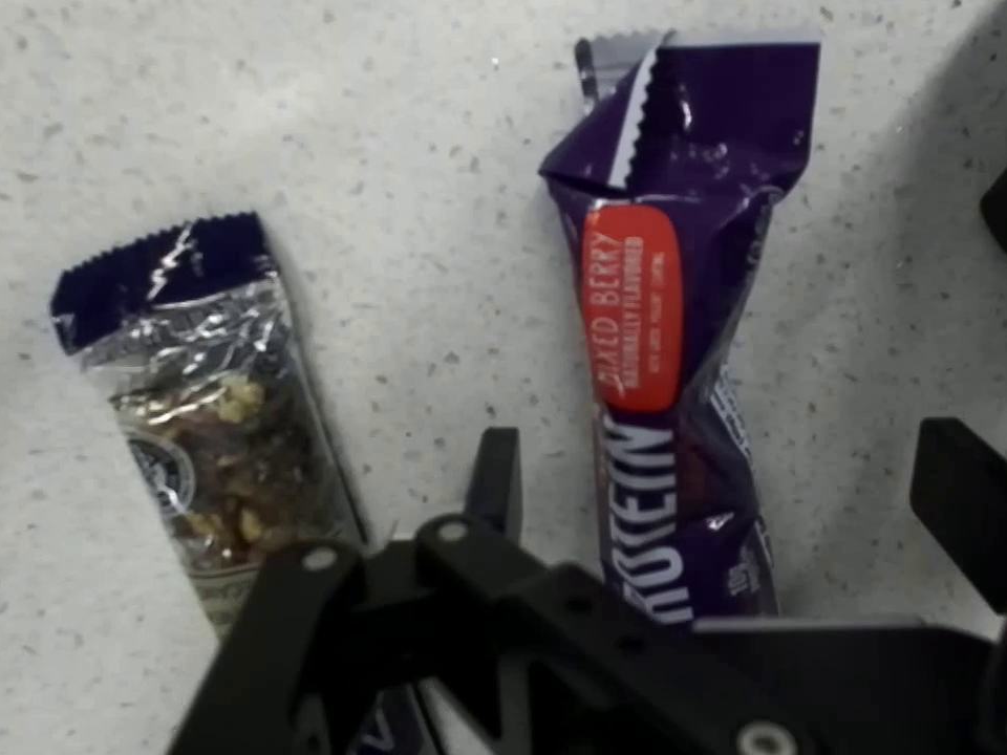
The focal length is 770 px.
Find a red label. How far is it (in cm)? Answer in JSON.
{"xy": [654, 316], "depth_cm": 13.4}
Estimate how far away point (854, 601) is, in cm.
19.1
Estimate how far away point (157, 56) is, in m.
0.142
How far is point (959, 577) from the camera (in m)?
0.191
